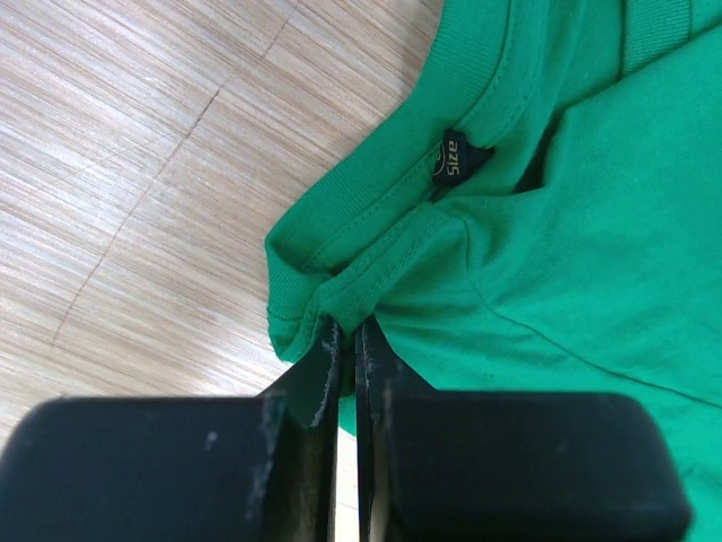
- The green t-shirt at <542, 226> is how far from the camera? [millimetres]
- 142 mm
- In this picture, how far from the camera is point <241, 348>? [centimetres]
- 15.5 cm
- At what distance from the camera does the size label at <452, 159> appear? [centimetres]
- 12.9 cm
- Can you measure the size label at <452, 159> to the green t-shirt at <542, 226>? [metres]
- 0.038 m
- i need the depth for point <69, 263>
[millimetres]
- 136 mm
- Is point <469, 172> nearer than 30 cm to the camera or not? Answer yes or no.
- Yes
